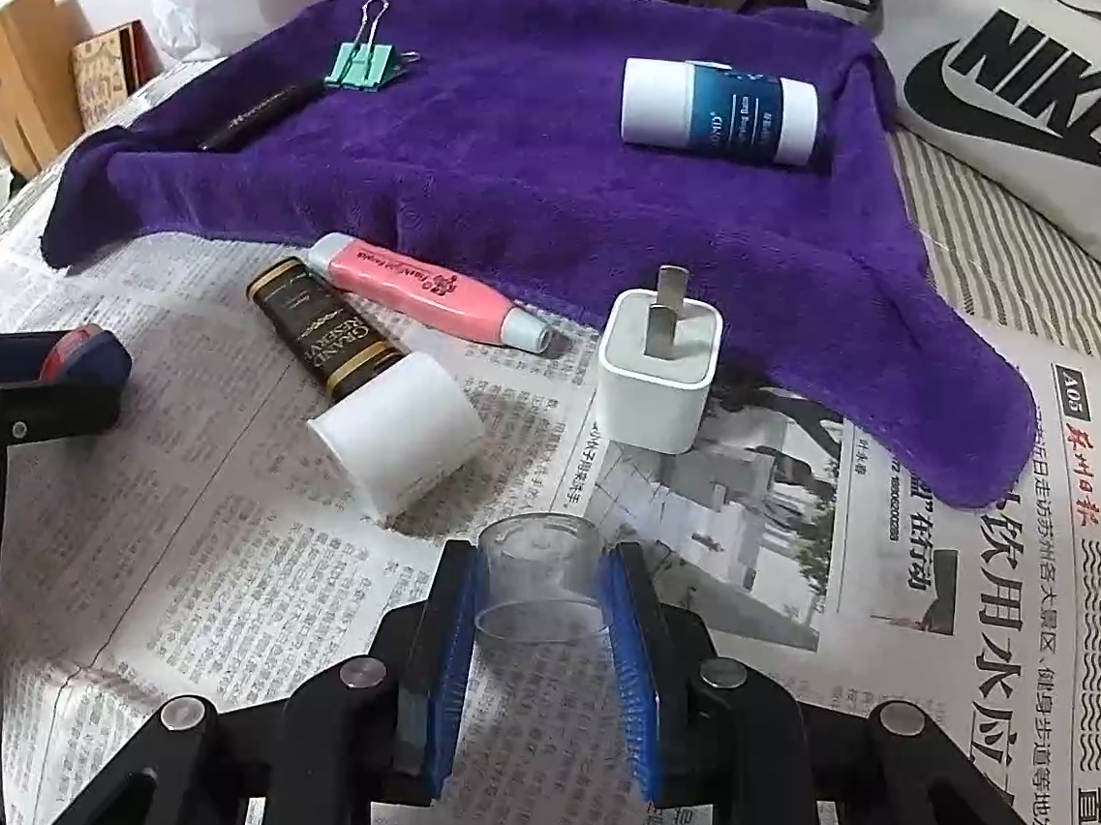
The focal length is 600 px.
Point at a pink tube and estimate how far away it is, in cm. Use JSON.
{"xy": [424, 287], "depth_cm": 16.8}
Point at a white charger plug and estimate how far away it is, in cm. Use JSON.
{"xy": [656, 370], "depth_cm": 12.7}
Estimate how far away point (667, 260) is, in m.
0.144
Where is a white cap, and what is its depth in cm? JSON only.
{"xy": [405, 437], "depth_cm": 12.3}
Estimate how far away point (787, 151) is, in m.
0.199
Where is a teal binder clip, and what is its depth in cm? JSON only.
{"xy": [363, 63], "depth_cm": 27.2}
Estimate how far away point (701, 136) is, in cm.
20.3
